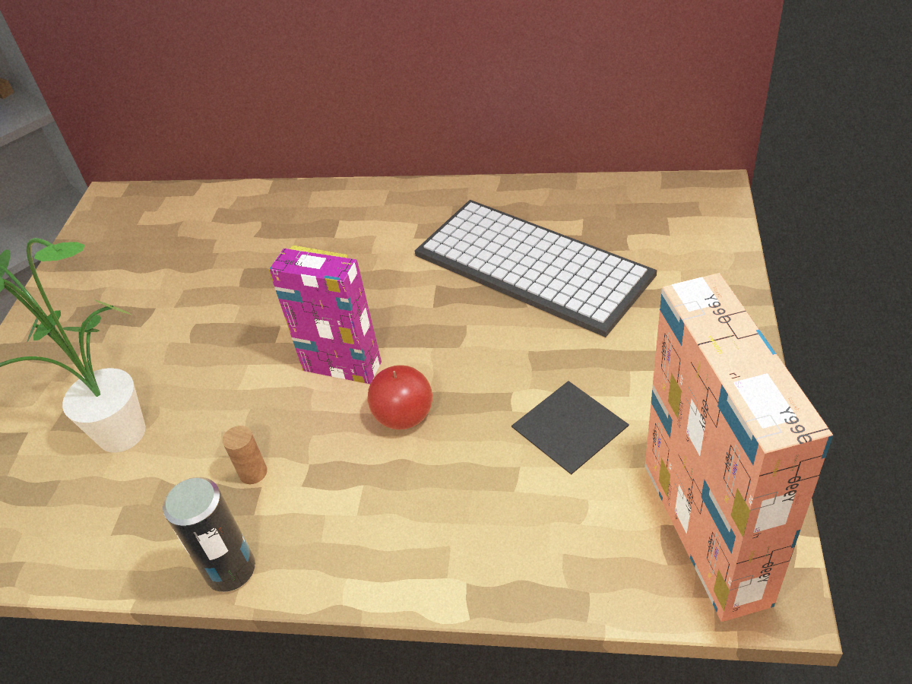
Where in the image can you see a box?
(729, 444)

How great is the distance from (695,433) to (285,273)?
18.54 inches

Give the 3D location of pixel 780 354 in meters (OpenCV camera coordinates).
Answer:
(0.382, 0.015, 1.035)

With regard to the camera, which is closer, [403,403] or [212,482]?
[212,482]

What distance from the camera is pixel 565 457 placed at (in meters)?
0.962

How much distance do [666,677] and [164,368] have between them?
903mm

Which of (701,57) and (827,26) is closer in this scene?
(701,57)

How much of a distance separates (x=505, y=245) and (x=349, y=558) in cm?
48.8

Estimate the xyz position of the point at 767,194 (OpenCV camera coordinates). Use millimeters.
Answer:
(773, -365, 2182)

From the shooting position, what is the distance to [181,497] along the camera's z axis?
0.814 meters

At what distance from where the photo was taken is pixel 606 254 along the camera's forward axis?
1.160m

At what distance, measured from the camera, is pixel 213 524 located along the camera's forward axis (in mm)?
812

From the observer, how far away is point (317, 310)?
3.264ft

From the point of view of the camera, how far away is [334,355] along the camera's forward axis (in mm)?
1046

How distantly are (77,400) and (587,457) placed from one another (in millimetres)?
578

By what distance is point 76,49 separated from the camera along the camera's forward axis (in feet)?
4.117

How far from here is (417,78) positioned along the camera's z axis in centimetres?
123.0

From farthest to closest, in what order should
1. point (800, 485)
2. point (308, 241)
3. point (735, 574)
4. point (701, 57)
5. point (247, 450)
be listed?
point (308, 241) → point (701, 57) → point (247, 450) → point (735, 574) → point (800, 485)

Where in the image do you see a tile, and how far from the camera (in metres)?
[570, 426], 0.989 metres
